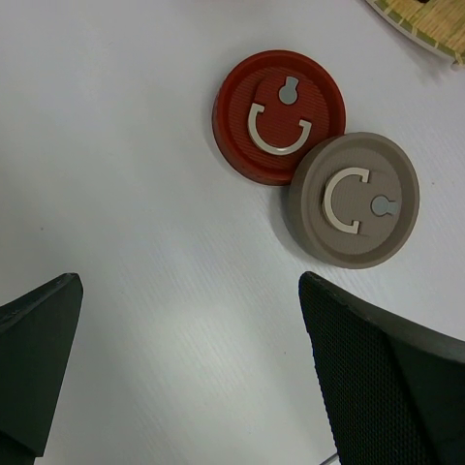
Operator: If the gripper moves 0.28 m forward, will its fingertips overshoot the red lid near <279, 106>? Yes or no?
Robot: yes
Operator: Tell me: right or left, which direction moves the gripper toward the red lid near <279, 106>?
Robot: right
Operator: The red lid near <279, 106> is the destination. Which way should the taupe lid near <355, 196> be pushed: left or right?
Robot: left
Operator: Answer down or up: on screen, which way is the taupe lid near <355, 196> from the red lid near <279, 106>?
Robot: down
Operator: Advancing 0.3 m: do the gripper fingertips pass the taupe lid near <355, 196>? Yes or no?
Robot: yes
